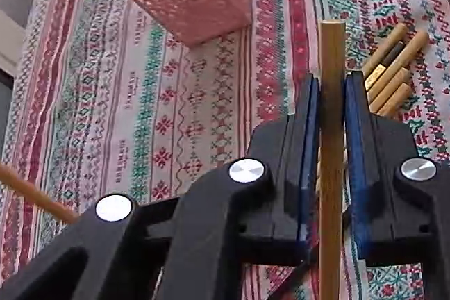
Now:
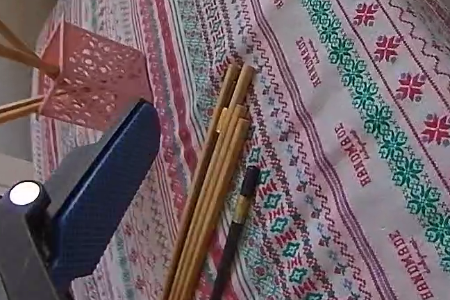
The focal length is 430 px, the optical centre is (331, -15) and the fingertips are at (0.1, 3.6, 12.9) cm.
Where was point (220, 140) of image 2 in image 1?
[368, 97]
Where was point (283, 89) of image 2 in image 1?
out of view
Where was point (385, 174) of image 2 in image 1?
out of view
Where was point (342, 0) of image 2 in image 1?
out of view
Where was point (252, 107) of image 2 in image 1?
[417, 76]
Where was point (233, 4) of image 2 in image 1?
out of view
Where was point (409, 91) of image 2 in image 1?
out of view
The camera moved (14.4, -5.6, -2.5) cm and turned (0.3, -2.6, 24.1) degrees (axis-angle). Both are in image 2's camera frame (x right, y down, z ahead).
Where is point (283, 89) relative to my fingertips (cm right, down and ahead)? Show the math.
In image 1: out of view, so can't triangulate
Depth ≈ 27.9 cm
Right of the camera ≈ -3.2 cm
Down from the camera ≈ 7.0 cm
Offset = (right, down, depth) - fingertips = (-3.2, 7.0, 27.9) - (0.1, 3.6, 12.9) = (-3.3, 3.4, 15.0) cm
If I closed now, would that point be between the fingertips? no
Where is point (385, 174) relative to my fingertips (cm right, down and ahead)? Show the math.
In image 1: out of view, so can't triangulate
Depth ≈ 20.8 cm
Right of the camera ≈ 2.8 cm
Down from the camera ≈ 9.9 cm
Offset = (right, down, depth) - fingertips = (2.8, 9.9, 20.8) - (0.1, 3.6, 12.9) = (2.7, 6.3, 7.9) cm
If I closed now, would that point be between the fingertips? no
